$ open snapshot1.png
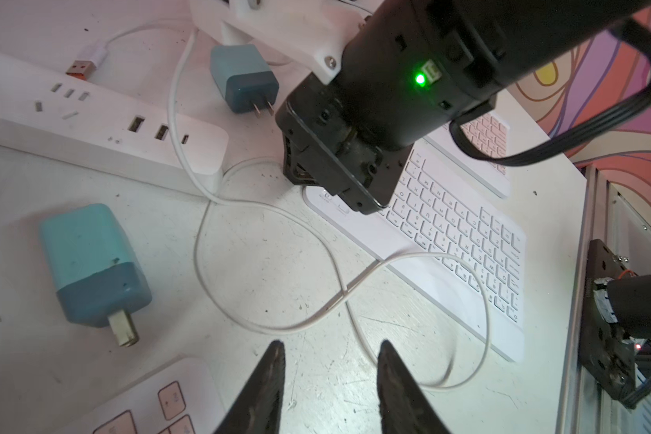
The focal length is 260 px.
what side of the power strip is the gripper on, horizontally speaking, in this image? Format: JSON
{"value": "right"}

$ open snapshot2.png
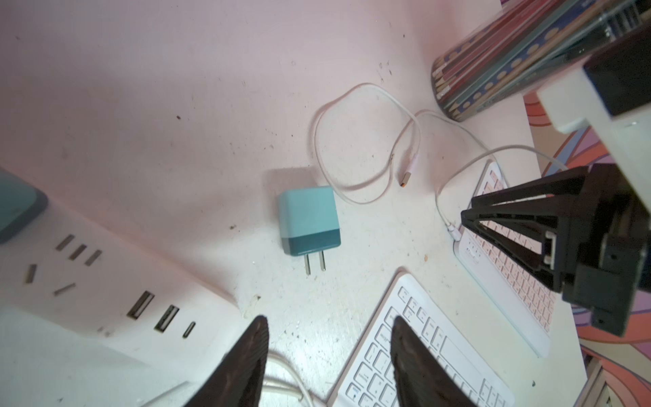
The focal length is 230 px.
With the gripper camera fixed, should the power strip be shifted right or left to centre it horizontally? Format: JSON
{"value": "right"}

